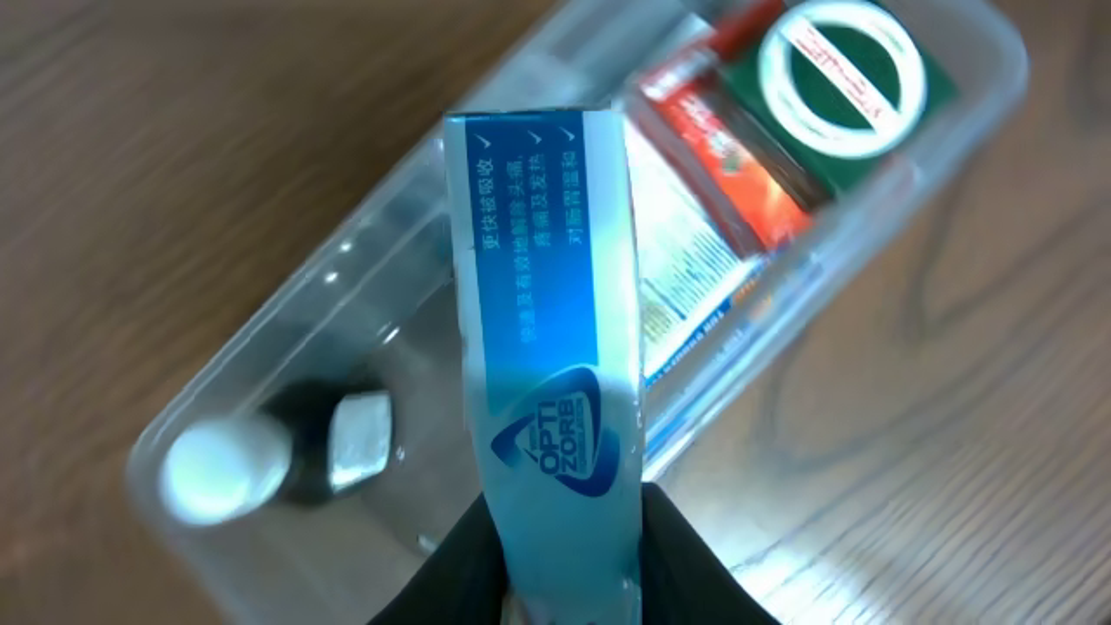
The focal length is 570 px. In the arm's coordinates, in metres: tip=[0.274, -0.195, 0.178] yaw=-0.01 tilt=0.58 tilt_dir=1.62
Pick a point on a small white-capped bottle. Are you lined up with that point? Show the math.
Small white-capped bottle: at (226, 469)
Where the gripper would land: (555, 513)
Gap right in the picture: about -0.102 m
Gap up in the picture: about -0.005 m, after correcting for the viewing angle (in raw pixels, the point is above the landing spot)
Picture right, in the arm's axes = (cos(yaw), sin(yaw)) = (cos(-0.01), sin(-0.01)) = (1.000, -0.010)
Picture up, in the arm's axes = (-sin(yaw), cos(yaw)) = (0.010, 1.000)
Move = gap right * picture right + gap up * picture up = -0.102 * (1.000, -0.010) + (-0.005) * (0.010, 1.000) = (-0.102, -0.004) m
New position = tip + move = (0.274, -0.195) + (-0.102, -0.004) = (0.172, -0.199) m
Length of the move = sqrt((-0.102)^2 + (-0.004)^2) = 0.102 m
Lined up (within 0.02 m)? 0.102 >= 0.02, so no
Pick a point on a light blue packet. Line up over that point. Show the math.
Light blue packet: at (547, 330)
Where the gripper would land: (555, 513)
Gap right in the picture: about 0.001 m
Gap up in the picture: about 0.028 m
Picture right, in the arm's axes = (cos(yaw), sin(yaw)) = (cos(-0.01), sin(-0.01)) = (1.000, -0.010)
Picture up, in the arm's axes = (-sin(yaw), cos(yaw)) = (0.010, 1.000)
Move = gap right * picture right + gap up * picture up = 0.001 * (1.000, -0.010) + 0.028 * (0.010, 1.000) = (0.001, 0.028) m
New position = tip + move = (0.274, -0.195) + (0.001, 0.028) = (0.275, -0.167) m
Length of the move = sqrt(0.001^2 + 0.028^2) = 0.028 m
Already lined up (within 0.02 m)? 0.028 >= 0.02, so no
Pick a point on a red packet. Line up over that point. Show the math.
Red packet: at (721, 148)
Where the gripper would land: (555, 513)
Gap right in the picture: about 0.059 m
Gap up in the picture: about 0.116 m
Picture right, in the arm's axes = (cos(yaw), sin(yaw)) = (cos(-0.01), sin(-0.01)) = (1.000, -0.010)
Picture up, in the arm's axes = (-sin(yaw), cos(yaw)) = (0.010, 1.000)
Move = gap right * picture right + gap up * picture up = 0.059 * (1.000, -0.010) + 0.116 * (0.010, 1.000) = (0.060, 0.115) m
New position = tip + move = (0.274, -0.195) + (0.060, 0.115) = (0.334, -0.080) m
Length of the move = sqrt(0.060^2 + 0.115^2) = 0.130 m
Already lined up (within 0.02 m)? 0.130 >= 0.02, so no
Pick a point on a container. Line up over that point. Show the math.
Container: at (261, 330)
Where the gripper would land: (555, 513)
Gap right in the picture: about -0.110 m
Gap up in the picture: about 0.040 m
Picture right, in the arm's axes = (cos(yaw), sin(yaw)) = (cos(-0.01), sin(-0.01)) = (1.000, -0.010)
Picture up, in the arm's axes = (-sin(yaw), cos(yaw)) = (0.010, 1.000)
Move = gap right * picture right + gap up * picture up = -0.110 * (1.000, -0.010) + 0.040 * (0.010, 1.000) = (-0.110, 0.041) m
New position = tip + move = (0.274, -0.195) + (-0.110, 0.041) = (0.164, -0.154) m
Length of the move = sqrt((-0.110)^2 + 0.041^2) = 0.117 m
Already lined up (within 0.02 m)? 0.117 >= 0.02, so no
